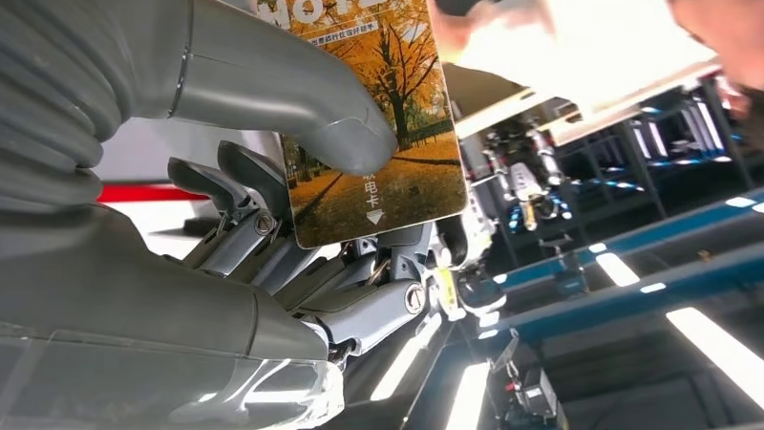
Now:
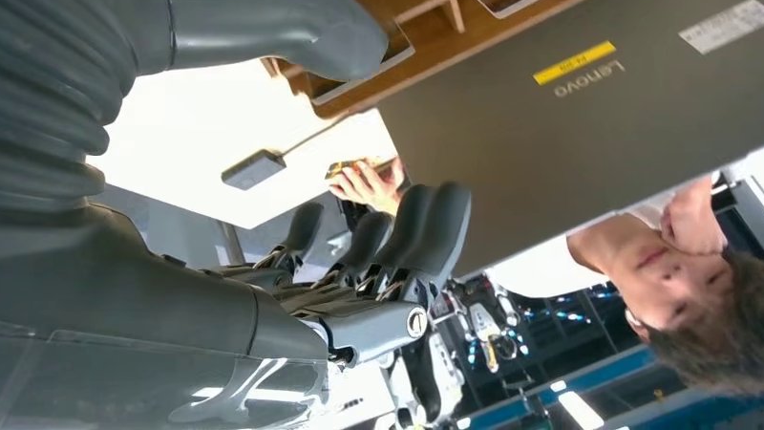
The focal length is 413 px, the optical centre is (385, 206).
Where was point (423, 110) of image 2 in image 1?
out of view
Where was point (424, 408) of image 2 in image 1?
[450, 251]
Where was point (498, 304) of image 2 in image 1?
[542, 163]
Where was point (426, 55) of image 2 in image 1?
out of view
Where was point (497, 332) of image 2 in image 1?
[538, 191]
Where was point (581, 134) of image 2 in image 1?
out of view
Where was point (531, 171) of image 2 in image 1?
out of view
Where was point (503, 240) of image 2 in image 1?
out of view
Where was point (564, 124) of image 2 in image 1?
out of view
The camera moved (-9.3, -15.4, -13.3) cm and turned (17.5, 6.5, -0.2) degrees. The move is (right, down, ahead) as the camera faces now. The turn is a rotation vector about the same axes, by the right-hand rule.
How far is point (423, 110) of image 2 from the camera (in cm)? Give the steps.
In image 1: out of view, so can't triangulate
Depth by eye ≈ 39.6 cm
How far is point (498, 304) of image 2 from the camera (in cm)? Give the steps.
In image 1: (542, 163)
Lens distortion: small
Without the rotation = (542, 163) rotated by (-17.5, -6.5, 0.2) degrees = (492, 290)
Parallax in y = 290 - 304 = -14 px
Pixels from centre = 290 - 206 = 84 px
Depth = (focal length · move down - pixels from centre · move ahead) / parallax = (413 · (-15.4) - 84 · (-13.3)) / (-14) = (-6360.2 - (-1117.2)) / (-14) = -5243 / (-14) = 374.5 cm
